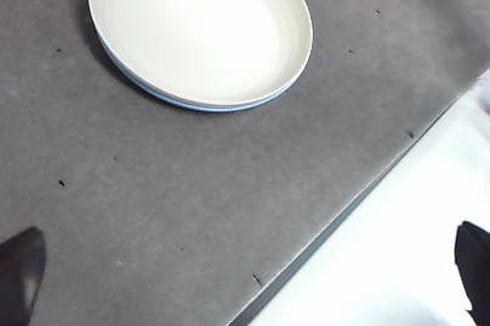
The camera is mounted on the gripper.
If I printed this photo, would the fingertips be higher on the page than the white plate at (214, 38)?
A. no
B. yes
A
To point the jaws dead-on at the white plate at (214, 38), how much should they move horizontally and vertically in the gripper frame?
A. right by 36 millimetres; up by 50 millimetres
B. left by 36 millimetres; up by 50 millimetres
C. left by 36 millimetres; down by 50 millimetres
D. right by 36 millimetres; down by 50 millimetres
C
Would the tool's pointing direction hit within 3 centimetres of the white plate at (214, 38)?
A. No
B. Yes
A
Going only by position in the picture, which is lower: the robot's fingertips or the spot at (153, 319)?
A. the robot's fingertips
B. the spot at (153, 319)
B
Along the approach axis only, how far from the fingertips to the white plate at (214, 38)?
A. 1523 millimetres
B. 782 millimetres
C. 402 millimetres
C
